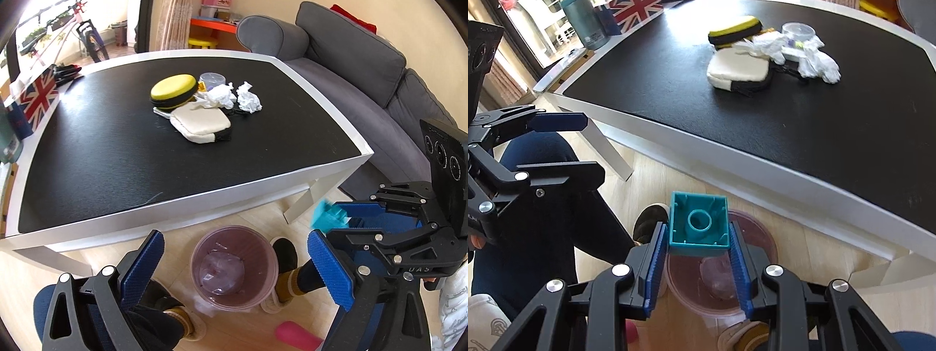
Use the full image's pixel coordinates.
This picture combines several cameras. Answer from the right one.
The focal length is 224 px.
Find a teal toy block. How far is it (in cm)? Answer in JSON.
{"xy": [698, 223], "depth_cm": 11.9}
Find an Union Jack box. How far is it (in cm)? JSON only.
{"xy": [638, 6], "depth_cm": 42.7}
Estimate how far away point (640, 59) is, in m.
0.336
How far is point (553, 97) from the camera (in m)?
0.392
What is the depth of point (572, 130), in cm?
18.8
